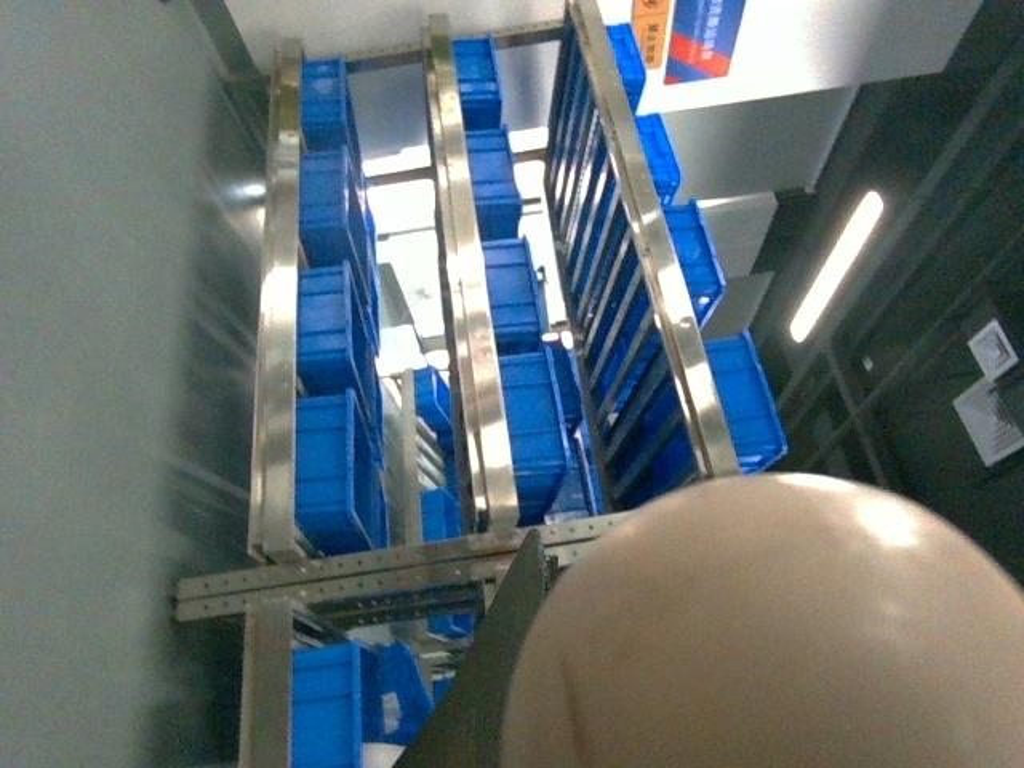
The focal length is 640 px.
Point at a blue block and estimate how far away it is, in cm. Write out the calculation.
Position in the image: (517, 308)
Opposite edges: (491, 300), (541, 292)
Span in the image = √((541 − 491)² + (300 − 292)²) = 51 px
Actual span ≈ 14.8 cm
Depth = focal length × actual span / span in the image = 640 × 14.8 / 51 = 185.7 cm
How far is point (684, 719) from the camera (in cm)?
6.9
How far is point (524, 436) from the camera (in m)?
1.670
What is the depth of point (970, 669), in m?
0.068
